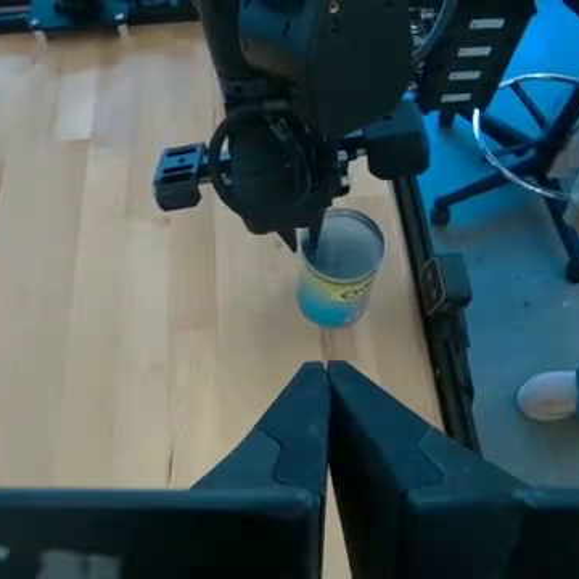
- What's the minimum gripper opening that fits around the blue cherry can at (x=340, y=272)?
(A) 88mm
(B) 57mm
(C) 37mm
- (B)
